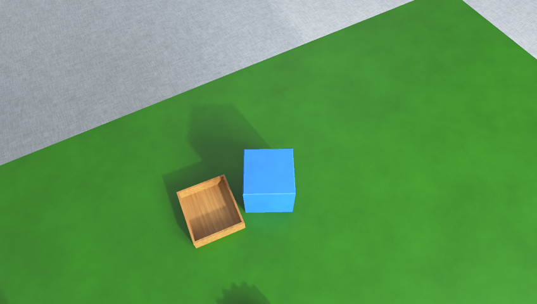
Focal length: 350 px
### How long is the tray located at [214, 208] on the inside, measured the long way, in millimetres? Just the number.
62

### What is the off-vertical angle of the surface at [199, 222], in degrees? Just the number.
90

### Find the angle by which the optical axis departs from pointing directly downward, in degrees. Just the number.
30

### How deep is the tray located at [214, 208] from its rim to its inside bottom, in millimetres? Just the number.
15

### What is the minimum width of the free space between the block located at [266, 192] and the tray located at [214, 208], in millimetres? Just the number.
7

